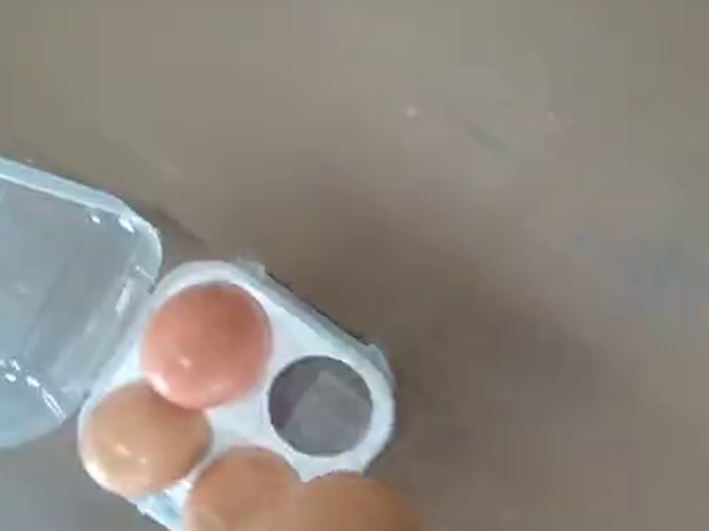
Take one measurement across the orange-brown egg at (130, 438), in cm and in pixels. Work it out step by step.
True size ≈ 4.0 cm
Endpoints: (89, 416), (189, 469)
Size in pixels = √((189 − 89)² + (469 − 416)²) = 113 px
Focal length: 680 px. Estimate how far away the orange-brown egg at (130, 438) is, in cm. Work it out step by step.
Distance = focal length × true size / size in pixels = 680 × 4.0 / 113 = 24.1 cm
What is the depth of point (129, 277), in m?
0.248
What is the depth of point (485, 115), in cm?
25.4
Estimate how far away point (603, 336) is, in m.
0.271
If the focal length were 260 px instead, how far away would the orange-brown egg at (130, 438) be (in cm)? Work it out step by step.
Distance = focal length × true size / size in pixels = 260 × 4.0 / 113 = 9.2 cm
